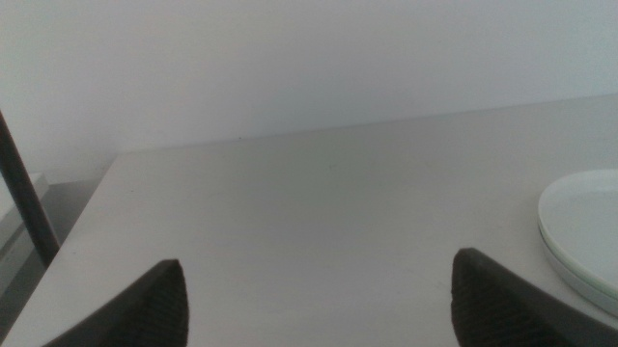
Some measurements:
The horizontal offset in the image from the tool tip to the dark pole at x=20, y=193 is 26.1 centimeters to the left.
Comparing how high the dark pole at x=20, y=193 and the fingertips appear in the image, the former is higher.
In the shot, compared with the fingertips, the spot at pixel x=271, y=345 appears lower.
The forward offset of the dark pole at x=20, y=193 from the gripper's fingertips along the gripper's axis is 26.1 centimeters.
